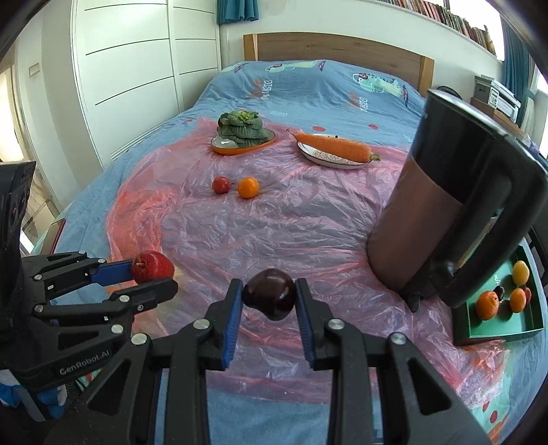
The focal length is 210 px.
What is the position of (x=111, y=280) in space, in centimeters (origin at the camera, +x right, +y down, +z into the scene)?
(-12.7, 4.2, 13.3)

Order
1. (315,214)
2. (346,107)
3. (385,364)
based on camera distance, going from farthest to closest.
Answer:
(346,107) → (315,214) → (385,364)

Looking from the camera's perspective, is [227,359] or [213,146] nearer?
[227,359]

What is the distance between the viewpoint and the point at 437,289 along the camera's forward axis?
146mm

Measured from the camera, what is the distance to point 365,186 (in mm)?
373

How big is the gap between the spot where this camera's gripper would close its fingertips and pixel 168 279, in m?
0.08

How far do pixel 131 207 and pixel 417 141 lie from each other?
0.46m

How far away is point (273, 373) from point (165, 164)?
19.66 inches

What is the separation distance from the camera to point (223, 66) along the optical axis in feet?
4.93

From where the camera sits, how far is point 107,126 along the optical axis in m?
0.75

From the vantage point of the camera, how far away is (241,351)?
19.3 cm

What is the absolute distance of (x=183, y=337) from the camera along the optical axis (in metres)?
0.07

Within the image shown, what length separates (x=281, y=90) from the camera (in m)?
0.96

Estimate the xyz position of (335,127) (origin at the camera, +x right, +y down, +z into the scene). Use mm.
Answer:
(228, -349, 630)

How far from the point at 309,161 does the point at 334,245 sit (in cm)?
25.2

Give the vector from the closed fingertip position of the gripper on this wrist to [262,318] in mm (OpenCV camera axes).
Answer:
(-7, 61, 88)

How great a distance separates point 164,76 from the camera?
966mm

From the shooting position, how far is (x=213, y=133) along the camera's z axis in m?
0.59

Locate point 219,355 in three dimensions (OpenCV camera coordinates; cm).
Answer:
(-1.8, 4.7, 6.7)

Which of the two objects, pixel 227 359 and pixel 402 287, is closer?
pixel 227 359

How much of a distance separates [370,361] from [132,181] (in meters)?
0.54

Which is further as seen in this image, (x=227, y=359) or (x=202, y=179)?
(x=202, y=179)

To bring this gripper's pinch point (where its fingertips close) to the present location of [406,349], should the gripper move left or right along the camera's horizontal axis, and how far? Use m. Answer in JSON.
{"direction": "right", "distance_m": 0.052}

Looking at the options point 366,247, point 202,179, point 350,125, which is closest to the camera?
point 366,247

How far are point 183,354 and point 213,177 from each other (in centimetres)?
39.1

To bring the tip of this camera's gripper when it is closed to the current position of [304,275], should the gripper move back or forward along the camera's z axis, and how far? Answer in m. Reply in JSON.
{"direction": "forward", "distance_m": 0.122}

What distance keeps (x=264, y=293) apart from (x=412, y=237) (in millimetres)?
181
